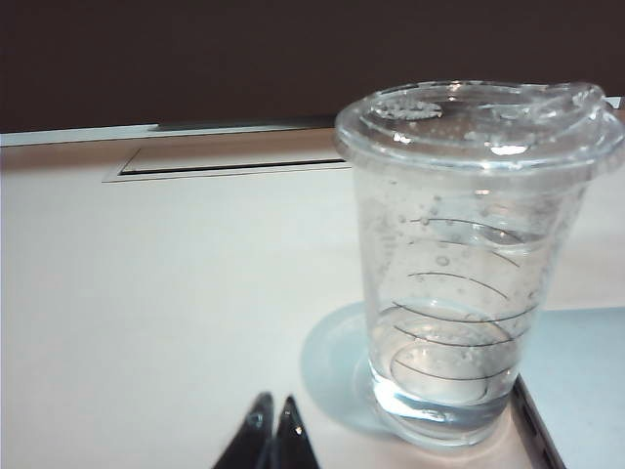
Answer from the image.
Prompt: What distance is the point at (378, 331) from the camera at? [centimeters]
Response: 19.4 centimeters

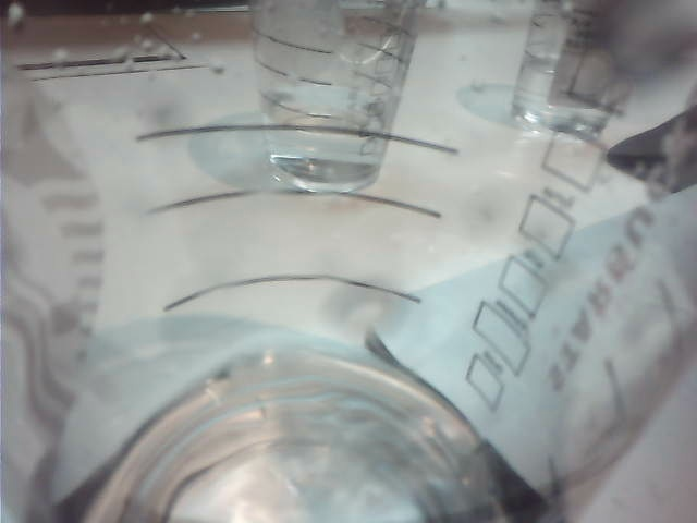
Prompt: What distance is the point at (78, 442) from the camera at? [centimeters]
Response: 12.6 centimeters

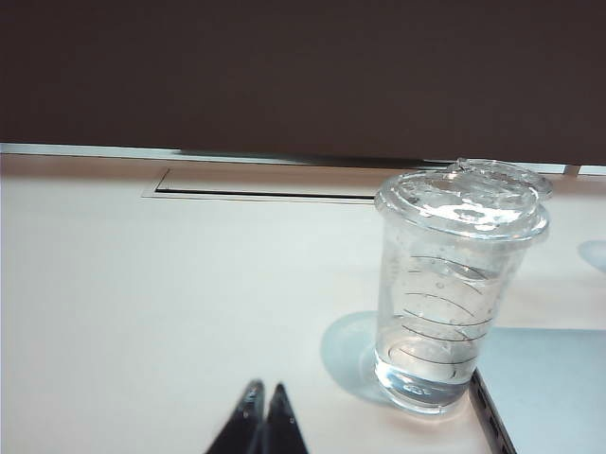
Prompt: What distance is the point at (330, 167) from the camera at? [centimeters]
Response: 73.6 centimeters

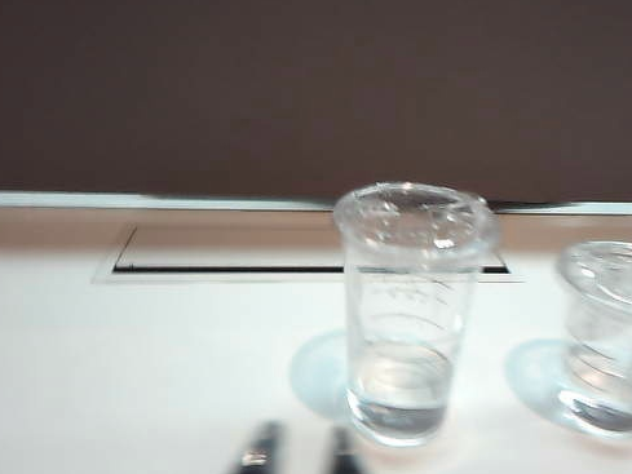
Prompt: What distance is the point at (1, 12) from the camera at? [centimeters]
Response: 55.2 centimeters

